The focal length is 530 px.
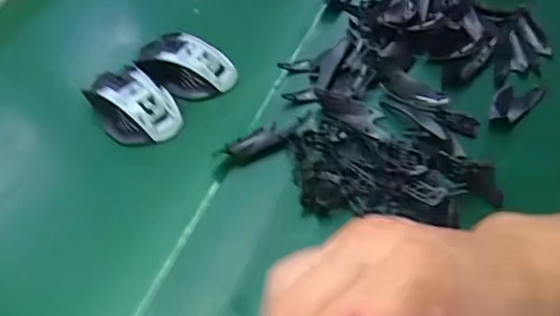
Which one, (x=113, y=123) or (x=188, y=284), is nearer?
(x=188, y=284)

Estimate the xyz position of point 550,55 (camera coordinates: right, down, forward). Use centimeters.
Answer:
(30.7, -11.7, 60.5)

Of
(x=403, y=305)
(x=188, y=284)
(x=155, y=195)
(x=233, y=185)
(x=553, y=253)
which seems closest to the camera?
(x=403, y=305)

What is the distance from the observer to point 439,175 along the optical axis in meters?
0.482

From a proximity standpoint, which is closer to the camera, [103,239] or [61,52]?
[103,239]

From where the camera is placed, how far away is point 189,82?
1.848 feet

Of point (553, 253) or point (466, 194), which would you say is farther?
point (466, 194)

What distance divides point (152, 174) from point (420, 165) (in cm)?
40.6

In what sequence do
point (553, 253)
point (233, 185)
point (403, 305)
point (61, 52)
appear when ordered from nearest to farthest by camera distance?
point (403, 305) → point (553, 253) → point (233, 185) → point (61, 52)

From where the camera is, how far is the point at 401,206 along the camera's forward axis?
461 millimetres

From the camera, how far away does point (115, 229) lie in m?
0.776

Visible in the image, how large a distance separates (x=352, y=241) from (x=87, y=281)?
665mm

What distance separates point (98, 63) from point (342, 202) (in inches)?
28.23

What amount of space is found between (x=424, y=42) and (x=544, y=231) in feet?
1.263

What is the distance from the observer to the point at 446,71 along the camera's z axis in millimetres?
588

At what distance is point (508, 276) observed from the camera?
20.8cm

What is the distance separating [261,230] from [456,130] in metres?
0.226

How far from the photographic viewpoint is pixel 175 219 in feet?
2.522

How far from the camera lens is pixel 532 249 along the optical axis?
23.8 centimetres

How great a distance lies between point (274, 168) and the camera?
498 millimetres

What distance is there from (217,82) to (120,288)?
1.285 ft

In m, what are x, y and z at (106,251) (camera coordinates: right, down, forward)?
(-0.254, 0.137, 0.781)

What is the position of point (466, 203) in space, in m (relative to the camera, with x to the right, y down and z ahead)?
(0.162, 0.039, 0.463)
